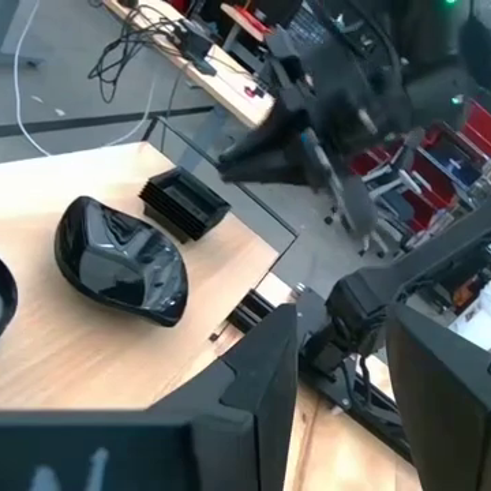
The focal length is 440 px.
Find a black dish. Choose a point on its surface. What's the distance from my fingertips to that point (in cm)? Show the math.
Where the fingertips would meet: pixel (345, 327), depth ~ 11.0 cm
Black dish: pixel (117, 257), depth ~ 27.5 cm
Forward = object depth - fingertip depth = 27.5 - 11.0 = 16.5 cm
Right of the fingertips ~ -12.7 cm
Down from the fingertips ~ -1.5 cm
Straight-line distance = sqrt(forward**2 + right**2 + down**2) = sqrt(16.5**2 + (-12.7)**2 + (-1.5)**2) = 20.9 cm
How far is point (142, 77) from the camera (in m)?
3.41
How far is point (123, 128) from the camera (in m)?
2.68
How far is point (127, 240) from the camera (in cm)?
29.2
